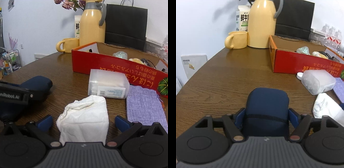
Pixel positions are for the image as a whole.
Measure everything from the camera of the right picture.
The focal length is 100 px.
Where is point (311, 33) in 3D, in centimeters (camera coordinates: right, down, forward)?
(31.0, -31.8, 47.5)

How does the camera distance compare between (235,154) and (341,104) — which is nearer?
(235,154)

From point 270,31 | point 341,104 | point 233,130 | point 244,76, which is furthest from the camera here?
point 270,31

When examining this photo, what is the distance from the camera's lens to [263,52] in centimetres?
40.6

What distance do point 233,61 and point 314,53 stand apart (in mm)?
320

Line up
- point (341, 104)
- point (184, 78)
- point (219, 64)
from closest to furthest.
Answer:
point (341, 104), point (219, 64), point (184, 78)

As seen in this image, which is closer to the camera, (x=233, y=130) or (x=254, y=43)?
(x=233, y=130)

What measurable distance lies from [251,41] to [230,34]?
10.8cm

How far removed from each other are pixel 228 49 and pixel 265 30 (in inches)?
7.77

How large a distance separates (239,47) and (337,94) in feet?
1.45

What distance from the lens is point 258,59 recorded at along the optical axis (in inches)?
13.70

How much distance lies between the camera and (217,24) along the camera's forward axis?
0.61 metres

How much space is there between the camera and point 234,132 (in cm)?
6.7

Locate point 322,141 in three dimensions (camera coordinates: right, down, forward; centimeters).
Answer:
(4.1, 3.9, 4.6)

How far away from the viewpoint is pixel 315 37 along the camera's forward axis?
477mm

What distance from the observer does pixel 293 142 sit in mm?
53

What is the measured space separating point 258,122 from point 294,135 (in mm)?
61

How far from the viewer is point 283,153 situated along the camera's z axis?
0.04 metres

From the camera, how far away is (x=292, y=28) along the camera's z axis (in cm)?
48.6

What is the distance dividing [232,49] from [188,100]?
33.4cm

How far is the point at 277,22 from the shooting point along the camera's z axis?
48.5 cm

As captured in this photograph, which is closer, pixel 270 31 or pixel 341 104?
pixel 341 104

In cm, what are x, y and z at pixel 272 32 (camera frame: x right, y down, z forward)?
(5.9, -24.9, 42.2)
